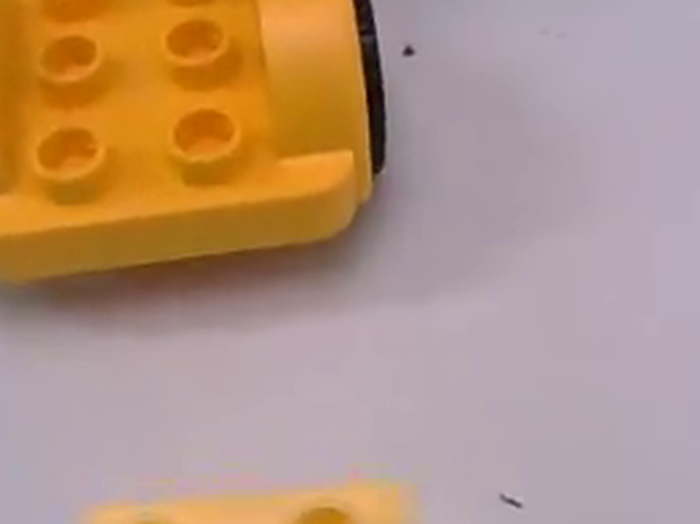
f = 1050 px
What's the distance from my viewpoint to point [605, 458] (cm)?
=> 12.6
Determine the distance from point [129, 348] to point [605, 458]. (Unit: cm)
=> 6.1
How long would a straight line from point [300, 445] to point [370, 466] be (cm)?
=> 0.9
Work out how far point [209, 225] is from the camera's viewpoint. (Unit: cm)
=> 12.6
